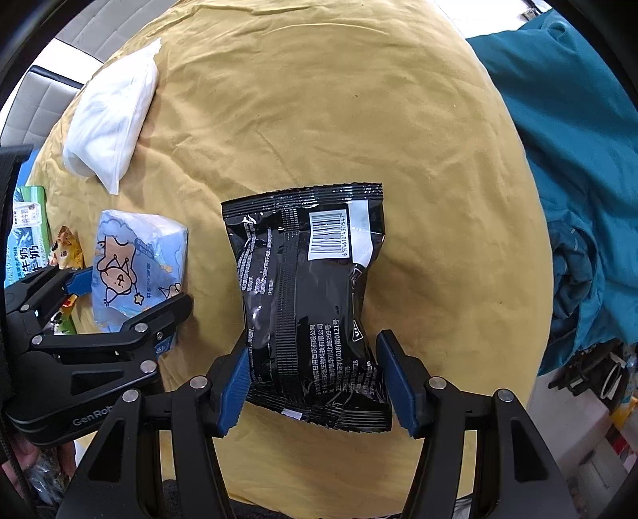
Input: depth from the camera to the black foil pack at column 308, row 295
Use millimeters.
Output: 94 mm.
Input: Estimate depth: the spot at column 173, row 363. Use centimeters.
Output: 15.5 cm.
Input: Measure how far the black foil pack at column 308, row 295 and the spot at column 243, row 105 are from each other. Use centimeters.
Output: 10.9 cm.
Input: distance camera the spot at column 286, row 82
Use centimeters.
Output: 10.0 cm.
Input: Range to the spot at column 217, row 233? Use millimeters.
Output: 127 mm.
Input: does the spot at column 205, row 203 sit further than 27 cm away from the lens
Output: No.
